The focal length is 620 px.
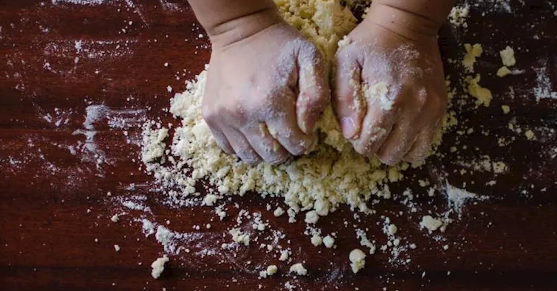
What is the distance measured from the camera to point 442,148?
0.70 metres

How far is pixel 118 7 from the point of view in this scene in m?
0.75

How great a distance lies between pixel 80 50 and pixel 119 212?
198 mm

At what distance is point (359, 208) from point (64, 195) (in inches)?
13.1

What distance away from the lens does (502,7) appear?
2.37 ft

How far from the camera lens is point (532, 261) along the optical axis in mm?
678

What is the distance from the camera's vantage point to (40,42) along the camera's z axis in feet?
2.47

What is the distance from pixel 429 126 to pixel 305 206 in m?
0.16

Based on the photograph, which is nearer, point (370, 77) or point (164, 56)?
point (370, 77)

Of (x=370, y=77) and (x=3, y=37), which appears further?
(x=3, y=37)

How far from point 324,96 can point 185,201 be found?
213 mm

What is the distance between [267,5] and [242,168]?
182mm

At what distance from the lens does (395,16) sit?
64 cm

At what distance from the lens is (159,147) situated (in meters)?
0.71

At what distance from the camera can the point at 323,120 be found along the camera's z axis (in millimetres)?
634

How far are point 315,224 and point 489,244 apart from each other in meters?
0.20

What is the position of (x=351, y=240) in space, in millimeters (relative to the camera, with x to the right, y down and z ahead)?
(82, 107, 691)

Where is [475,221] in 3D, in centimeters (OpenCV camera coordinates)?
(22, 9, 69)

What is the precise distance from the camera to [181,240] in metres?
0.70

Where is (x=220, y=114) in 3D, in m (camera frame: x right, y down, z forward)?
(-0.06, -0.03, 0.63)
